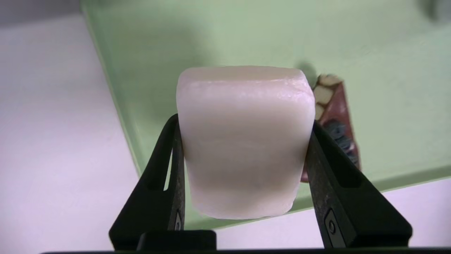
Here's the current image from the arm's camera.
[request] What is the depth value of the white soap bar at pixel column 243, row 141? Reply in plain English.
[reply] In this image, the depth of the white soap bar at pixel column 243, row 141 is roughly 0.111 meters.
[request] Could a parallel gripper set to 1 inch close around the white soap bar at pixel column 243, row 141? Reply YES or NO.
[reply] NO
